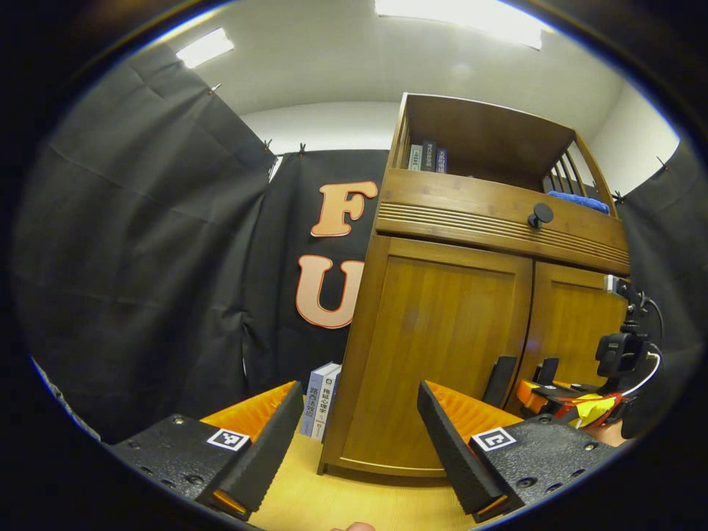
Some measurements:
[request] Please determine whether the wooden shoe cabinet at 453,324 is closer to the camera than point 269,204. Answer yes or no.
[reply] Yes.
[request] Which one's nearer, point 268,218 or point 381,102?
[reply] Point 268,218.
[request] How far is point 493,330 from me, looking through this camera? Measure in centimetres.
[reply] Approx. 30.7 centimetres.
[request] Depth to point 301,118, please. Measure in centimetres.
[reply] Approx. 192.7 centimetres.
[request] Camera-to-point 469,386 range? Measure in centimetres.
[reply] Approx. 28.9 centimetres.
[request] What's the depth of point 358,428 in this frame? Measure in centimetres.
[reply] Approx. 30.7 centimetres.
